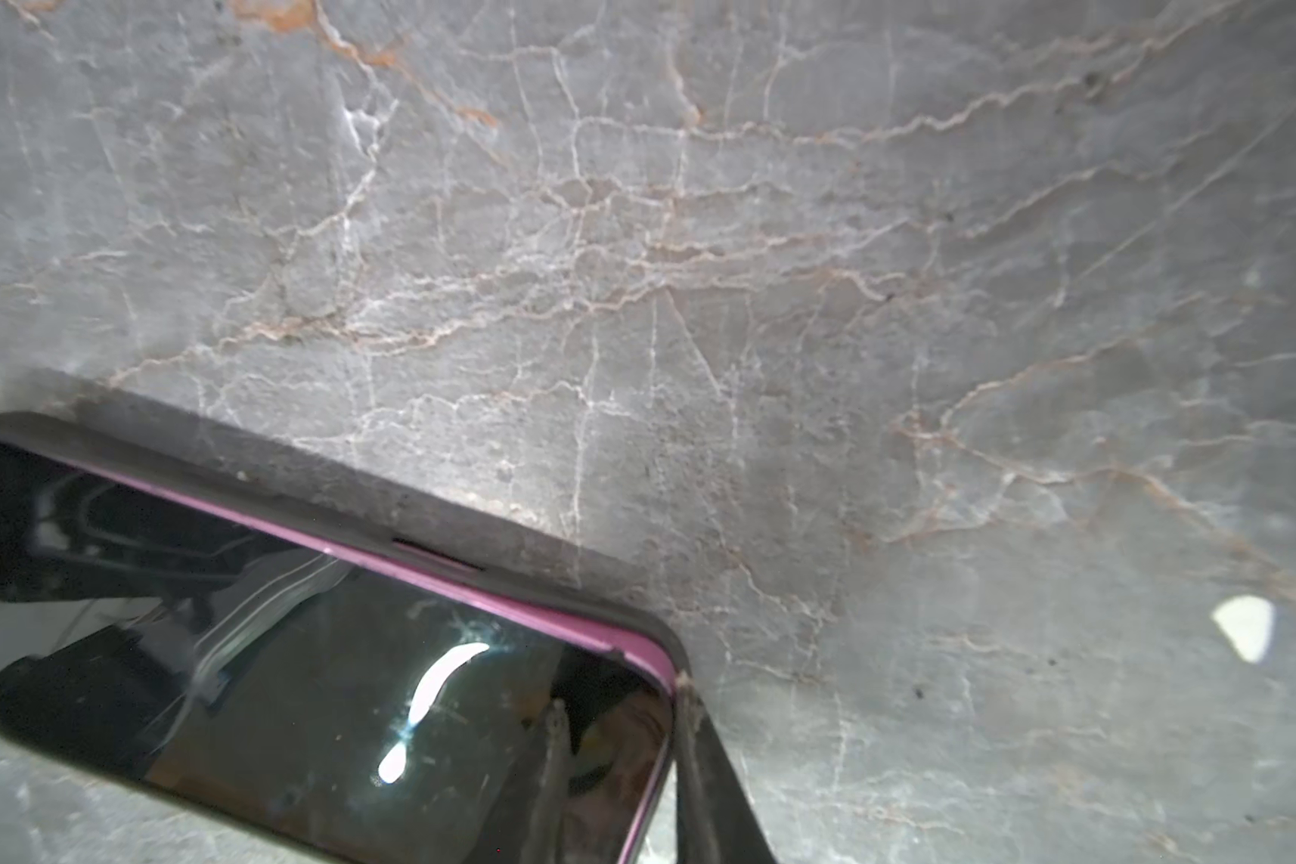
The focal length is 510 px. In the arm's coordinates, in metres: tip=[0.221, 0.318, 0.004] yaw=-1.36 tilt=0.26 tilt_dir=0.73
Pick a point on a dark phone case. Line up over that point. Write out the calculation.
Dark phone case: pixel (327, 525)
Where the gripper would land: (613, 716)
Offset right in the picture ≈ -0.058 m
Offset up in the picture ≈ 0.032 m
Picture right, in the arm's axes = (cos(yaw), sin(yaw)) = (cos(-1.36), sin(-1.36)) = (0.209, -0.978)
Picture up, in the arm's axes = (-sin(yaw), cos(yaw)) = (0.978, 0.209)
Move = offset right × picture right + offset up × picture up = -0.058 × (0.209, -0.978) + 0.032 × (0.978, 0.209) = (0.019, 0.063) m
Goal = tip + move = (0.221, 0.318) + (0.019, 0.063) = (0.240, 0.381) m
Distance to move = √(0.019² + 0.063²) = 0.066 m
Lined up already (within 0.02 m)? 0.066 ≥ 0.02, so no
